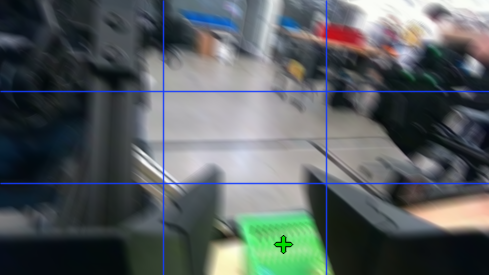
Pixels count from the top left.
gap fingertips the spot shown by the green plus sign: 21 centimetres
